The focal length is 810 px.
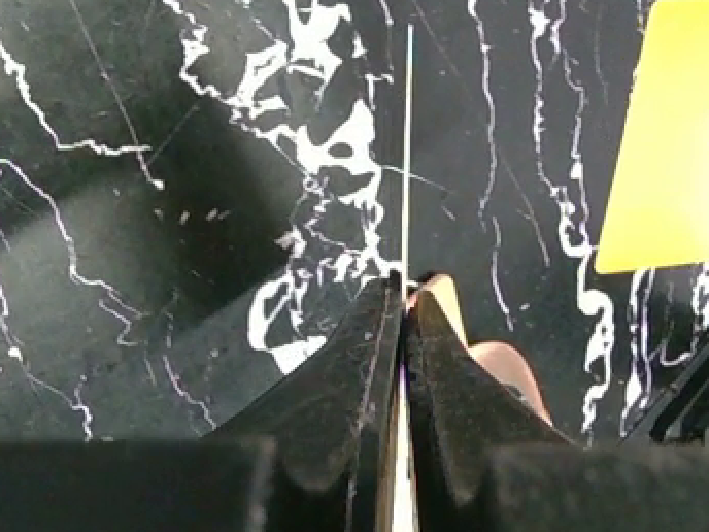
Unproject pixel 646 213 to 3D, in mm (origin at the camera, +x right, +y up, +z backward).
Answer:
(74, 13, -199)

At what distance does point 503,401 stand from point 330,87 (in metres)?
0.142

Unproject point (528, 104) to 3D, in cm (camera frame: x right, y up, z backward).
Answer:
(6.1, 5.7, -27.8)

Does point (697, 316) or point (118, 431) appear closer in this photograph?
point (118, 431)

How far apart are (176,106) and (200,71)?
1.0 centimetres

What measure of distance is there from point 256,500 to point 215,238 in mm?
171

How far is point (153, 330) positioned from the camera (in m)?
0.204

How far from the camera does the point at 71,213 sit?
7.05 inches

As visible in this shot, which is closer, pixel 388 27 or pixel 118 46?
pixel 118 46

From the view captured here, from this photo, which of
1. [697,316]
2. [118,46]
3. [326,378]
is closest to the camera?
[326,378]

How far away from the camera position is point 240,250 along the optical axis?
213mm

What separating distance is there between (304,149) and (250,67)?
0.095ft

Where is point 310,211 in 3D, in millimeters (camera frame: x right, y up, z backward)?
(-12, 15, -226)

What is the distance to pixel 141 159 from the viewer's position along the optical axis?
18.6 centimetres

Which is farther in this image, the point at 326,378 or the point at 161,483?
the point at 326,378

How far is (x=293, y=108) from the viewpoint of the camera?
8.26 inches

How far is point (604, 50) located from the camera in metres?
0.301

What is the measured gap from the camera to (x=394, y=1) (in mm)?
221

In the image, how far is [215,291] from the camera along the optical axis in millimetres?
213

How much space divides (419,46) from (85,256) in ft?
0.366

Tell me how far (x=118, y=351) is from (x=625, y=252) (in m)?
0.130

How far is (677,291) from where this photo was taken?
0.416 m

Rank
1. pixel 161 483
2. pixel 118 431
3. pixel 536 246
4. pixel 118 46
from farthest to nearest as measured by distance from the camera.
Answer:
pixel 536 246 > pixel 118 431 > pixel 118 46 > pixel 161 483
